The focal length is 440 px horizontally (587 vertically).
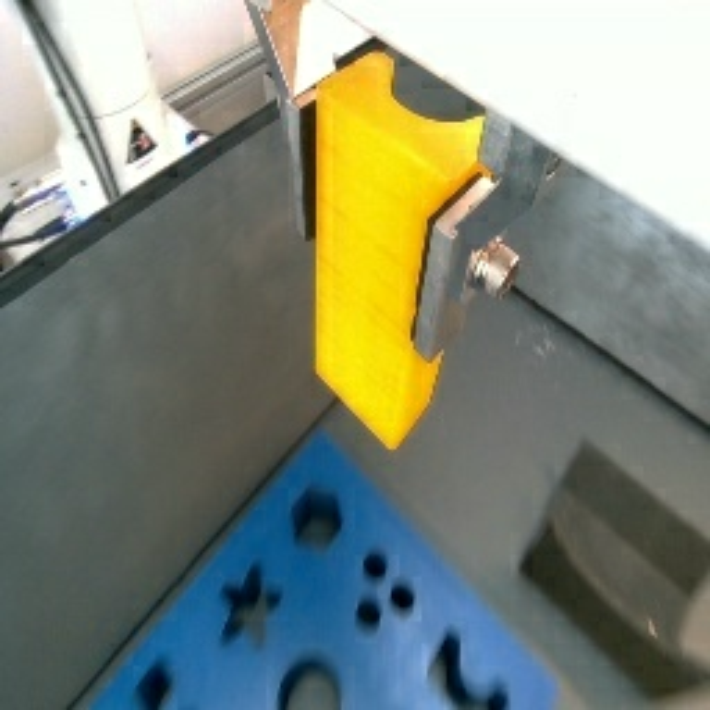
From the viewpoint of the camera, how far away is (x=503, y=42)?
75 millimetres

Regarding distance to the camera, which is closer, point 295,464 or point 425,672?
point 425,672

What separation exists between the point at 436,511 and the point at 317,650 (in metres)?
0.152

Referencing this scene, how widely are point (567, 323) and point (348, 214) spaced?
440 millimetres

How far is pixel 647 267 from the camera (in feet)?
1.524

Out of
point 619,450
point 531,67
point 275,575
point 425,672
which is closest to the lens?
point 531,67

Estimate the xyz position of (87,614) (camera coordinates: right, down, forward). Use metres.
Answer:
(-0.199, 0.148, 0.330)

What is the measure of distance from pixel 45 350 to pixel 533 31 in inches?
13.87

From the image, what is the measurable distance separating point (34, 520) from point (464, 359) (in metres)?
0.409

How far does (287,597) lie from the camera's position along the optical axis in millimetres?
319

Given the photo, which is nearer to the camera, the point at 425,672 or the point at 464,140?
the point at 464,140

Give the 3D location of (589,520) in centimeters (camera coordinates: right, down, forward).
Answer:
(22.1, 11.1, 39.2)

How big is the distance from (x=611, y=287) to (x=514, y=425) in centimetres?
16.8

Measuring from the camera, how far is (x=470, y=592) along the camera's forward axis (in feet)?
1.053

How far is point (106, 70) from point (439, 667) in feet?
1.670

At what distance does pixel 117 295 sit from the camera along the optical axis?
0.342 meters

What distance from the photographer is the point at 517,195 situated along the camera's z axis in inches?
3.85

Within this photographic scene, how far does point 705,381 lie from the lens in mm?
439

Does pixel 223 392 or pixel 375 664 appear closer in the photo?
pixel 375 664

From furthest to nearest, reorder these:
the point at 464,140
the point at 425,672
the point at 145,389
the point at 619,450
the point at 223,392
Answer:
1. the point at 619,450
2. the point at 223,392
3. the point at 145,389
4. the point at 425,672
5. the point at 464,140

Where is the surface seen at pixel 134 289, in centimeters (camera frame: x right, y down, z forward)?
(-17.1, -4.1, 34.8)

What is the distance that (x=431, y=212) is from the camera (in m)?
0.117

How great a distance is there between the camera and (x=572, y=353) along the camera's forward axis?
19.40 inches
